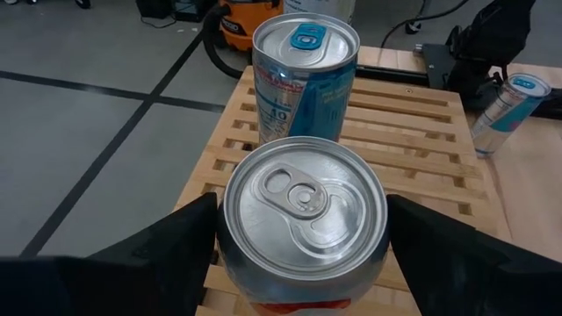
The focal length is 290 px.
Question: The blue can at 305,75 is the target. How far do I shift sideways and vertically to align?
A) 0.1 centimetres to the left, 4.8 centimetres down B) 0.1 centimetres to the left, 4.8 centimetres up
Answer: B)

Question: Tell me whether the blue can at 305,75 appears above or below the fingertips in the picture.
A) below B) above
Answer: B)

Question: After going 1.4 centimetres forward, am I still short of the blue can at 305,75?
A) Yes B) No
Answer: A)

